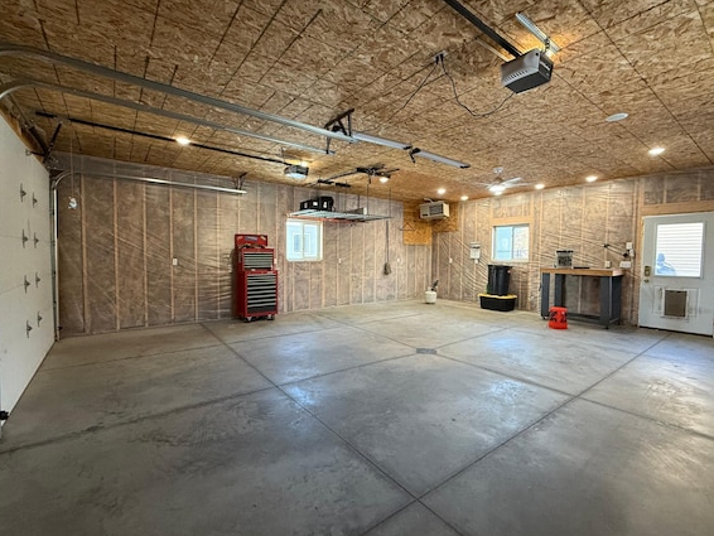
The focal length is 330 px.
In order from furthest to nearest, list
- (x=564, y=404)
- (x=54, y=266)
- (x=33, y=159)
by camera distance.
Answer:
(x=54, y=266), (x=33, y=159), (x=564, y=404)

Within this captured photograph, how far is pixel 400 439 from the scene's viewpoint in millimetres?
2317

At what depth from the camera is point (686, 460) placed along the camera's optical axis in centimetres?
215

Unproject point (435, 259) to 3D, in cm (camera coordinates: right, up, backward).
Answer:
(234, 26, -995)

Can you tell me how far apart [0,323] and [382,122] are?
386cm

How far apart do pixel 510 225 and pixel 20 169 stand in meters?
8.61

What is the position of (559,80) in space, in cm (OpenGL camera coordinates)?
(170, 159, -285)

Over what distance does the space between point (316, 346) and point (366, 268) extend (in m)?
4.25

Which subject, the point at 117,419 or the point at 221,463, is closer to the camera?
the point at 221,463

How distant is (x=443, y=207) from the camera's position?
8678mm

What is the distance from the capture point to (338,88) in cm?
296

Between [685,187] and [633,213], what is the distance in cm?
76

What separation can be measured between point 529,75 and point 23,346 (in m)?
4.83

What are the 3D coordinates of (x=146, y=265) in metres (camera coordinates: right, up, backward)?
(-3.60, 0.04, -5.48)

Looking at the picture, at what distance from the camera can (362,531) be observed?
1535mm

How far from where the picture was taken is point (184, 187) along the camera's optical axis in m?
5.77

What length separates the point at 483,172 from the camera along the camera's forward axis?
5946 millimetres

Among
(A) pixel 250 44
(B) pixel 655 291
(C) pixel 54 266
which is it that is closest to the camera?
(A) pixel 250 44

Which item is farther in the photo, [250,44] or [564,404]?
[564,404]

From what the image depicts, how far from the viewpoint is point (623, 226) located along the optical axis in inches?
253

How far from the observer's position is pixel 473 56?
2.49 metres

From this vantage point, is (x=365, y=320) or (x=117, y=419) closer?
(x=117, y=419)

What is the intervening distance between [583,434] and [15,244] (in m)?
4.90
